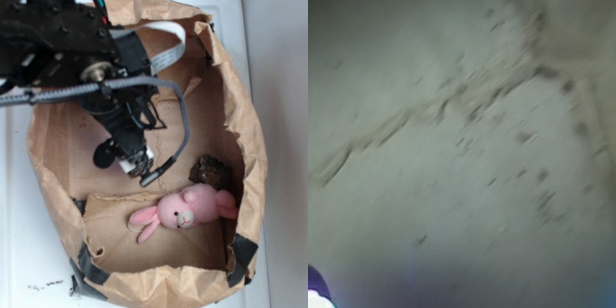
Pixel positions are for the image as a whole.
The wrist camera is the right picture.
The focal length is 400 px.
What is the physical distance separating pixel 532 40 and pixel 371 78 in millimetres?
49

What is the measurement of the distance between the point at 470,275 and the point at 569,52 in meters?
0.07

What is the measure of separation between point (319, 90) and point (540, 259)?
3.22 inches

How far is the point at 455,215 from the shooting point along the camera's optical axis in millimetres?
112

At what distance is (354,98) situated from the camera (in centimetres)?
11.9

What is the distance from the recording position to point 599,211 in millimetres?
107

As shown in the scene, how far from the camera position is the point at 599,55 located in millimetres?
111

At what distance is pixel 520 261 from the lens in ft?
0.35

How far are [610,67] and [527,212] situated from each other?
0.05 meters

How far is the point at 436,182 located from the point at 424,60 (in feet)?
0.12

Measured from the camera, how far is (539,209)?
0.11m

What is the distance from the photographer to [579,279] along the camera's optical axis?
10.5 centimetres

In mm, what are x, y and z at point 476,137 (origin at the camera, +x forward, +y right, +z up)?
(114, 4, 5)

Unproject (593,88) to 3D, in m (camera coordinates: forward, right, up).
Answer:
(0.111, 0.037, 0.018)

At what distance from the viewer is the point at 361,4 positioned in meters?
0.12

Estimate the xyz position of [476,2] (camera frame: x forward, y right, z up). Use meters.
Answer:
(0.118, 0.004, 0.045)

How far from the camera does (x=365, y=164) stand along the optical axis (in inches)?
4.59
